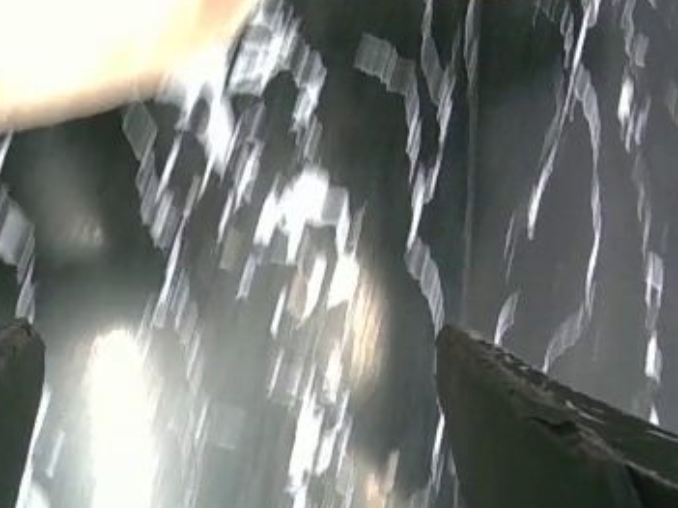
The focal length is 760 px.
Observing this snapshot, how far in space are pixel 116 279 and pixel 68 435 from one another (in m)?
0.049

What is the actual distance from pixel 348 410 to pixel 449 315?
49 millimetres

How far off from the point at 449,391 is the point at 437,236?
12.5cm

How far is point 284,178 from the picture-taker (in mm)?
235

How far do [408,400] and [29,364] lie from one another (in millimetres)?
164

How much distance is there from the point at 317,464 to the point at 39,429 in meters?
0.093

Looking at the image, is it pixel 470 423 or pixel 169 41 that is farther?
pixel 169 41

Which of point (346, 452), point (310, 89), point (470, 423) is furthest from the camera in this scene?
point (346, 452)

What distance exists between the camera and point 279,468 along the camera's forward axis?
9.86 inches

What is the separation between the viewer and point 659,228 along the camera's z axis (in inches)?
12.14

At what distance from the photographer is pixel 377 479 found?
269mm

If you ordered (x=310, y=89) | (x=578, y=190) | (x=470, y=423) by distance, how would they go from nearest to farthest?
1. (x=470, y=423)
2. (x=310, y=89)
3. (x=578, y=190)

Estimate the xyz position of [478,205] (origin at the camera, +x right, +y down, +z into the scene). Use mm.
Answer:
(48, -17, 269)

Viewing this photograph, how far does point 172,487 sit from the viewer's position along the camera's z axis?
9.24 inches

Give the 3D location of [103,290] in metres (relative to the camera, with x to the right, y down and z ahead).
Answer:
(-0.069, 0.011, 0.215)

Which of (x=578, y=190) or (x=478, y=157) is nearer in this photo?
(x=478, y=157)

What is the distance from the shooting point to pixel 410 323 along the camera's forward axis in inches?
10.40

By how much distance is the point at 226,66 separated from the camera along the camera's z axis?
221 millimetres

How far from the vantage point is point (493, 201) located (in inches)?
10.68

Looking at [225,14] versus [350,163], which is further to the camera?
[350,163]

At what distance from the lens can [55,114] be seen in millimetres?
202

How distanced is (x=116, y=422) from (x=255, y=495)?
0.055 meters

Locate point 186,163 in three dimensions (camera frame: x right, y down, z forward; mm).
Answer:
(-46, -27, 221)
